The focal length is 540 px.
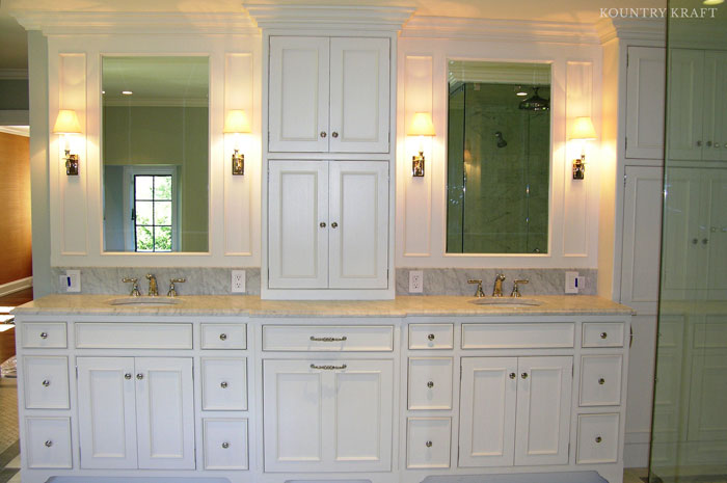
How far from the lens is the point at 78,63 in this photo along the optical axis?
319cm

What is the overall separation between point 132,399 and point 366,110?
196cm

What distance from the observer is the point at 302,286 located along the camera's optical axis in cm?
303

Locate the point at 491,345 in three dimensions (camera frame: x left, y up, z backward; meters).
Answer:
(-0.68, -0.55, -2.86)

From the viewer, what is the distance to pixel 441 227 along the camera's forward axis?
10.8 ft

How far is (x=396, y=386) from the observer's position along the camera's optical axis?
2822 mm

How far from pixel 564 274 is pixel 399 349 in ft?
4.07

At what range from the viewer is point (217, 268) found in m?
3.26

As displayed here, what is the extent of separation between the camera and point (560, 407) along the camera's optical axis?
9.53 ft

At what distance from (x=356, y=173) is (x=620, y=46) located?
5.60ft

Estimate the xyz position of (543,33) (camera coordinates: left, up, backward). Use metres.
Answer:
(-1.08, 1.24, -3.24)

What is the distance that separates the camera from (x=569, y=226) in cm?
335

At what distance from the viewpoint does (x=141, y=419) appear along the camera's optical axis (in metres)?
2.81

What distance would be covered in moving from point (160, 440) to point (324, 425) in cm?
86

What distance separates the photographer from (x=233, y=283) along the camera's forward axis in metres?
3.26

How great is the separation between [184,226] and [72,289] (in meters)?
0.76

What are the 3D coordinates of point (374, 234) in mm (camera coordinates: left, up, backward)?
(-61, 41, -3031)

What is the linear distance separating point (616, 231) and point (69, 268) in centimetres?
325
